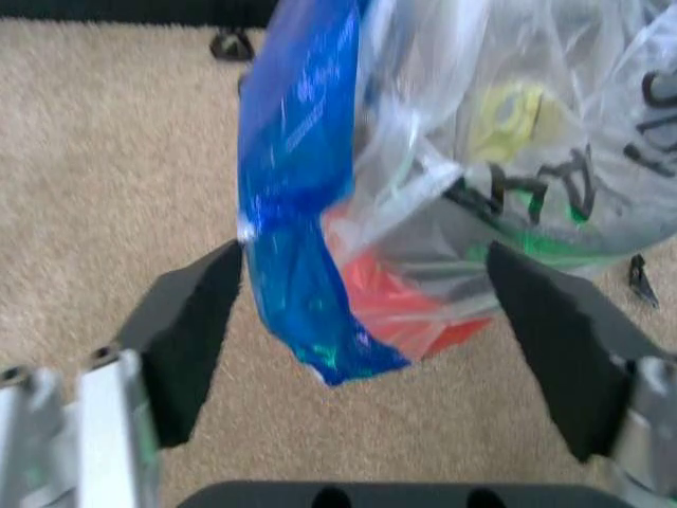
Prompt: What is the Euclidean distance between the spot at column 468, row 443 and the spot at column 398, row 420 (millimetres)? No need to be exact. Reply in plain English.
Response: The straight-line distance between the spot at column 468, row 443 and the spot at column 398, row 420 is 78 millimetres.

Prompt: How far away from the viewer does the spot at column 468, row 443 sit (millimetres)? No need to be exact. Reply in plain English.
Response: Looking through the camera, the spot at column 468, row 443 is about 372 millimetres away.

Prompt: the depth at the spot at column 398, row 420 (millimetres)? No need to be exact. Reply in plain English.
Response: Measured from the camera, the spot at column 398, row 420 is 370 millimetres away.

